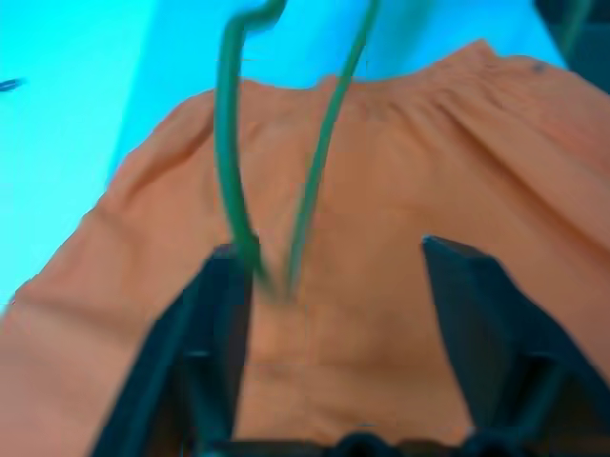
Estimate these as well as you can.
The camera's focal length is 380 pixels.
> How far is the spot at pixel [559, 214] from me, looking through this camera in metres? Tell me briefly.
Somewhere near 0.192 meters.
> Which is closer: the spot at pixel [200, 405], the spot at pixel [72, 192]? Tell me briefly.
The spot at pixel [200, 405], by the look of it.
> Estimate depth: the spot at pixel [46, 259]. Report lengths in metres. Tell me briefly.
Approximately 0.306 meters.
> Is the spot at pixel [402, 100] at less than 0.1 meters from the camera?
Nope.
